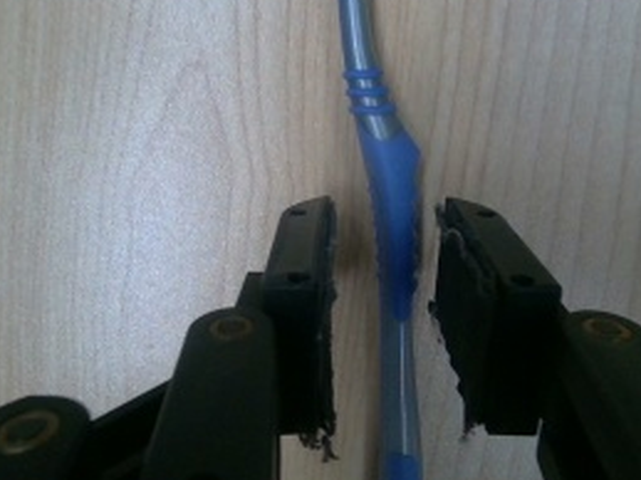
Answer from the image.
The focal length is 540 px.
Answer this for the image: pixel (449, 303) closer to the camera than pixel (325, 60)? yes
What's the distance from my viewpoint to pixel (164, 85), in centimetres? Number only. 11.3
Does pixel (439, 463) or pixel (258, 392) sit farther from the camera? pixel (439, 463)
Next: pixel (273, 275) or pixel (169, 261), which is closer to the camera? pixel (273, 275)
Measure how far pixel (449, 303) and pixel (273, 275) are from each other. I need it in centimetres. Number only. 3.2
